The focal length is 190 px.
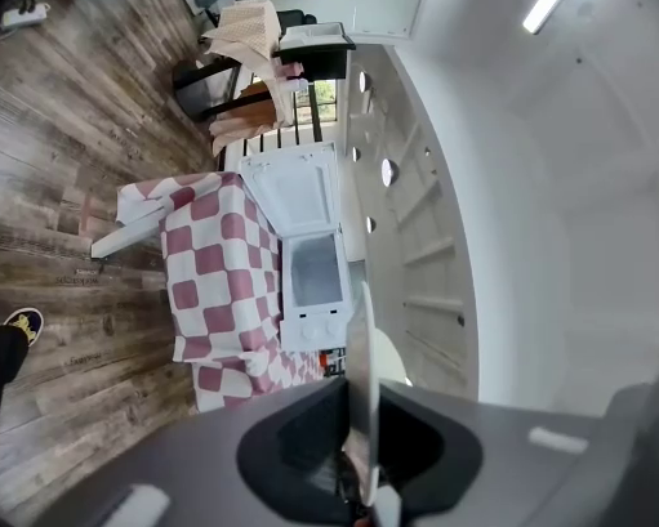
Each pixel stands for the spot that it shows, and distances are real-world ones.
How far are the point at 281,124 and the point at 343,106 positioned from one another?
4.30 metres

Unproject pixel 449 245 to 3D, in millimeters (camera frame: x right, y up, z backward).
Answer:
(2606, 437, -3807)

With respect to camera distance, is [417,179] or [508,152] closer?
[508,152]

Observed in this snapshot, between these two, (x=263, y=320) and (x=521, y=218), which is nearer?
(x=263, y=320)

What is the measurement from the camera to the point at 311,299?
675mm

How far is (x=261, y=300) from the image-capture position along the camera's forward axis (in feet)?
1.74

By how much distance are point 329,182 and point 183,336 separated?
1.930ft

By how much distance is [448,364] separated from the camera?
3.75 m

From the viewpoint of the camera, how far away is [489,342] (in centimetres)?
141.8

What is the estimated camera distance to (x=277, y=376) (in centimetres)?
51.0

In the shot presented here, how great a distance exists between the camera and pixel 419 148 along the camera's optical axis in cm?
377.5

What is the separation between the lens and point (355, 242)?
6.04 metres

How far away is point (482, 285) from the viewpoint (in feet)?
4.86

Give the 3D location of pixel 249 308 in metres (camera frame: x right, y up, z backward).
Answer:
(-0.195, -0.107, -0.450)

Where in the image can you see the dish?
(363, 340)

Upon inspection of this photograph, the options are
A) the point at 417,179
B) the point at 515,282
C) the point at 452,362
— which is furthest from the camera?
the point at 417,179

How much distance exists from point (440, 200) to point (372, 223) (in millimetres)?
2257

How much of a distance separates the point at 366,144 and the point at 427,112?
155.53 inches
